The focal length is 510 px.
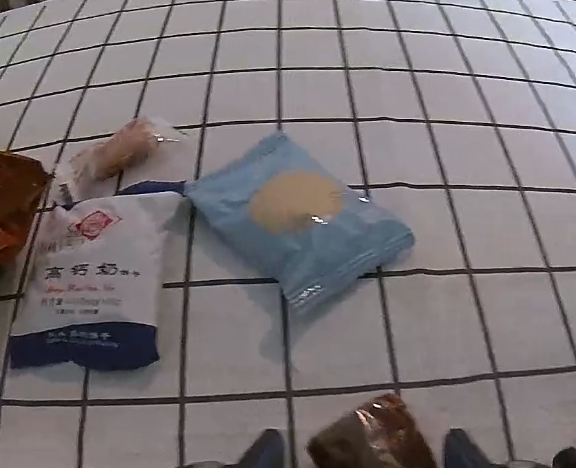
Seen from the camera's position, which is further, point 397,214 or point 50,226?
point 397,214

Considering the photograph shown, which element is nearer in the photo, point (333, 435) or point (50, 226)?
point (333, 435)

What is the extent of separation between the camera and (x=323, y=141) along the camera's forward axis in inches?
9.84

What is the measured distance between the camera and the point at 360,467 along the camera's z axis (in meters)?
0.135

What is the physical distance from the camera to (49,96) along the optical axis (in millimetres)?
283

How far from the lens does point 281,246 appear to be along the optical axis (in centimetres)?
19.4

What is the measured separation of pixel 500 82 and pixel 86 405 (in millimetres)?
278

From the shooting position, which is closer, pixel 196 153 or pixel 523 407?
pixel 523 407

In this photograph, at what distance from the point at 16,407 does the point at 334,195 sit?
0.150 metres

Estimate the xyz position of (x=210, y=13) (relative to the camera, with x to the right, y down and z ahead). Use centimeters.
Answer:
(-5.7, -15.3, 33.2)

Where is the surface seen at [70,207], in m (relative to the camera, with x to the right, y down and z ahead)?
(-0.096, -0.014, 0.213)

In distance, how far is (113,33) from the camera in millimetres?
323

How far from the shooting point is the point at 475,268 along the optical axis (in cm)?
20.4

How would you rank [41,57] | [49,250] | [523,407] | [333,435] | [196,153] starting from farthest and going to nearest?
[41,57]
[196,153]
[49,250]
[523,407]
[333,435]

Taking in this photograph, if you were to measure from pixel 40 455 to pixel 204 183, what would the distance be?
130mm

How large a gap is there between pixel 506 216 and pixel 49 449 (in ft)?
0.704

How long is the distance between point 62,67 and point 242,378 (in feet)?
0.795

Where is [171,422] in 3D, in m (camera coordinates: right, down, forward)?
(-0.042, 0.063, 0.167)

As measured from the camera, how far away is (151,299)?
18.3 cm

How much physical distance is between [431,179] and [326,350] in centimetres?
10.0

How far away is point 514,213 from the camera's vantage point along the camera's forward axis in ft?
0.728

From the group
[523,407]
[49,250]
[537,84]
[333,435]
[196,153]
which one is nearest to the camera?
[333,435]

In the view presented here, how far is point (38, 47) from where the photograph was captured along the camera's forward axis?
12.71 inches
